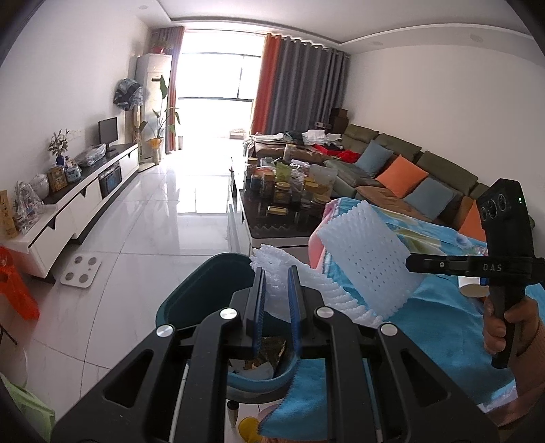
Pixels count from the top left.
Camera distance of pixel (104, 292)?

0.87 m

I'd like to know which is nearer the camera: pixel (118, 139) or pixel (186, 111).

Pixel (118, 139)

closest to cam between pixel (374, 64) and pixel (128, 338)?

Pixel (128, 338)

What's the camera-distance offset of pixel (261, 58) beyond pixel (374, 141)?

0.43 m

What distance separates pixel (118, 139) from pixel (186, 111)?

1.79 m

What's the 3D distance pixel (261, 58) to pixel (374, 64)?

1.95 m

